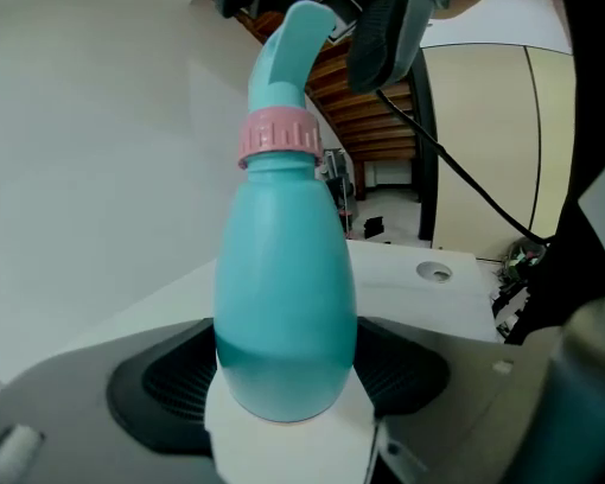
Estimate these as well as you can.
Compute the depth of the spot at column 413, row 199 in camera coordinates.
124.7 in
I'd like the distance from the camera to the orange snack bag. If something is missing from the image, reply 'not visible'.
not visible
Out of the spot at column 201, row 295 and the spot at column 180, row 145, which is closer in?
the spot at column 201, row 295
